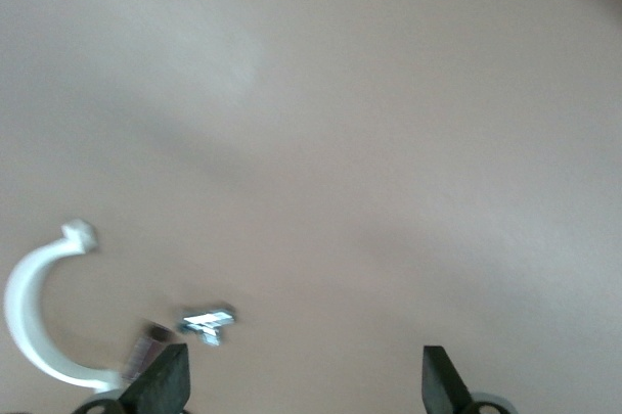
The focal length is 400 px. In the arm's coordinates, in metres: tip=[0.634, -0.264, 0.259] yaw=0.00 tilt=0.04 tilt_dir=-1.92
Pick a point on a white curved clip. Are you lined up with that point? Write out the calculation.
White curved clip: at (33, 340)
Where the gripper would land: (324, 245)
Offset right in the image ≈ -0.325 m
Offset up in the image ≈ -0.101 m
Image right, in the arm's axes = (cos(yaw), sin(yaw)) = (cos(0.00), sin(0.00)) = (1.000, 0.000)
Image up, in the arm's axes = (-sin(yaw), cos(yaw)) = (0.000, 1.000)
Move = offset right * image right + offset up * image up = -0.325 * (1.000, 0.000) + (-0.101) * (0.000, 1.000) = (-0.325, -0.101) m
New position = tip + move = (0.634, -0.264) + (-0.325, -0.101) = (0.309, -0.365) m
Distance to move = sqrt((-0.325)^2 + (-0.101)^2) = 0.340 m
Lined up (within 0.02 m)? 0.340 >= 0.02, so no
